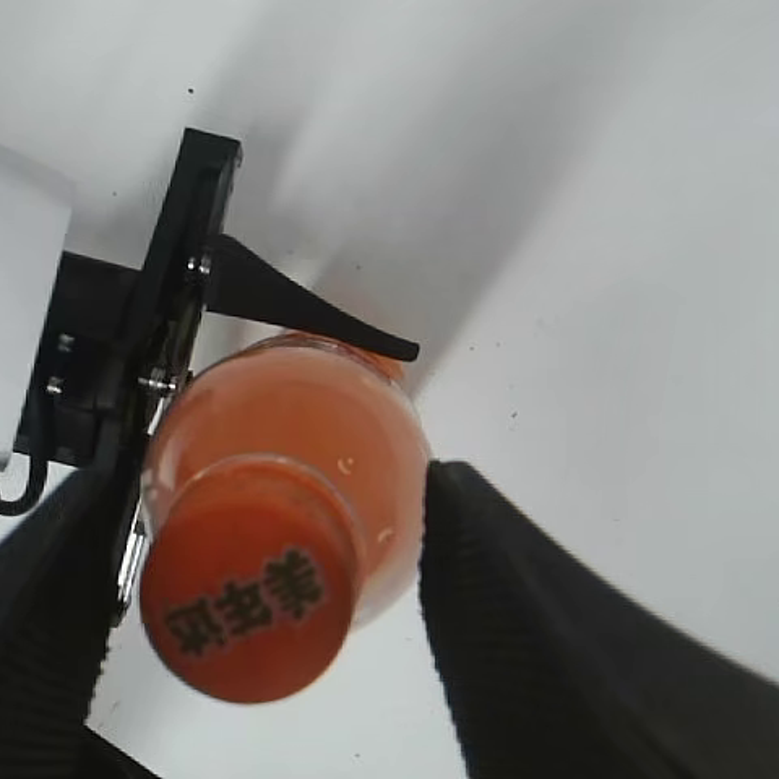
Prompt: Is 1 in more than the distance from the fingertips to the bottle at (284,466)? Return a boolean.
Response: True

